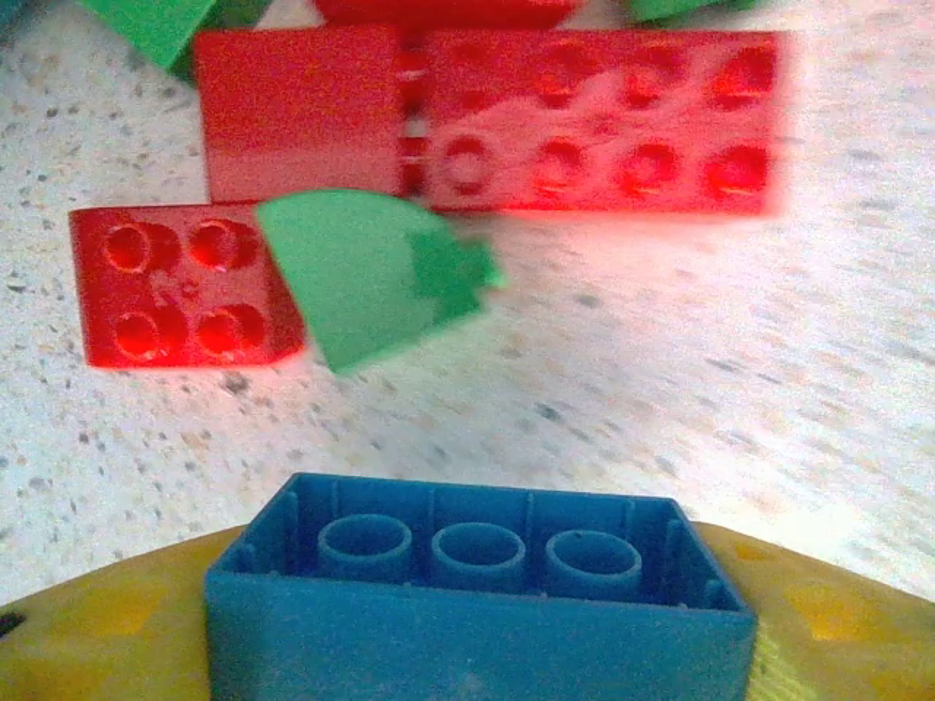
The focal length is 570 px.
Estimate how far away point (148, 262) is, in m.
0.10
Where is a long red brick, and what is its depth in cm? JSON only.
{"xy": [599, 123], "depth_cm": 9.9}
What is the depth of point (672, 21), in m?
0.11
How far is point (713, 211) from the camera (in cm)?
10.2
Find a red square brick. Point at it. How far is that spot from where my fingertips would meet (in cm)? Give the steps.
Where the fingertips would meet: at (475, 558), depth ≈ 9.3 cm
Red square brick: at (177, 285), depth ≈ 10.7 cm
Ahead = object depth − fingertip depth = 10.7 − 9.3 = 1.4 cm
Right of the fingertips ≈ -5.6 cm
Down from the fingertips ≈ -4.6 cm
Distance = √(ahead² + right² + down²) = √(1.4² + (-5.6)² + (-4.6)²) = 7.4 cm
